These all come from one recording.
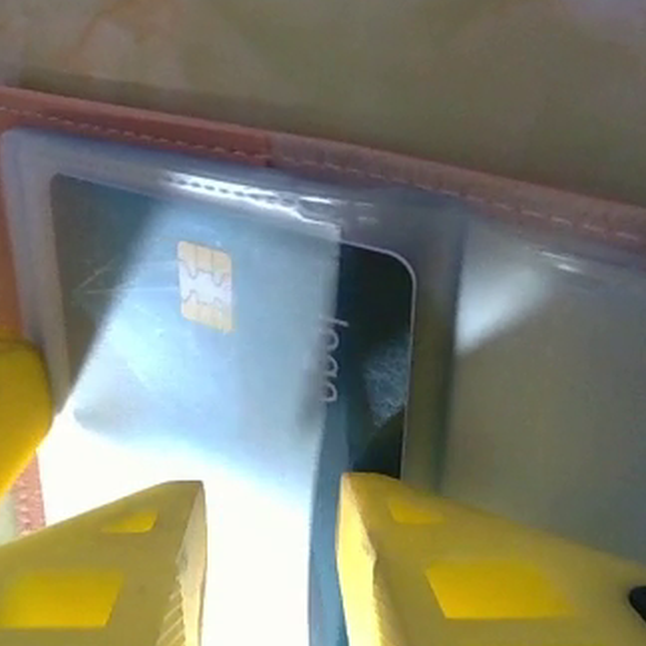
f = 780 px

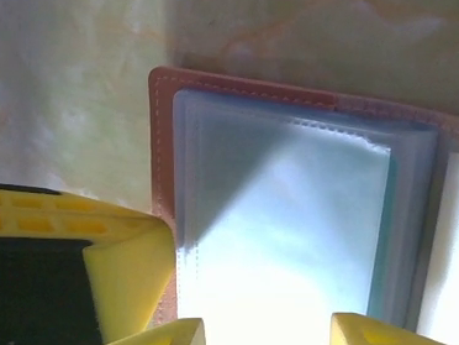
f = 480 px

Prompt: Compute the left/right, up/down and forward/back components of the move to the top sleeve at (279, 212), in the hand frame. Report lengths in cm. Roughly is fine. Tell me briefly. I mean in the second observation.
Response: Travel 0 centimeters to the right, 1 centimeter up and 3 centimeters forward.

